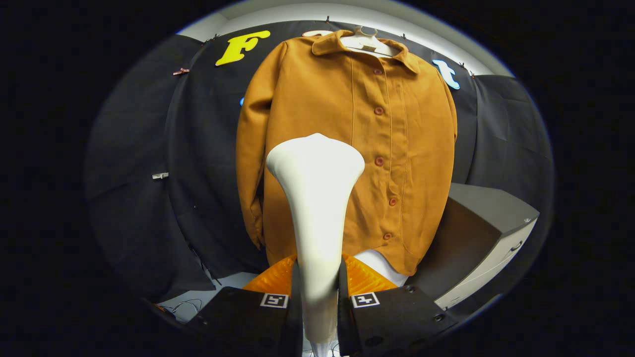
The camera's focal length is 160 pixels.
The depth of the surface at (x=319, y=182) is 12.2 cm.
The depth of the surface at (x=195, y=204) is 70.3 cm.
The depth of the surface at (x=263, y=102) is 22.7 cm.
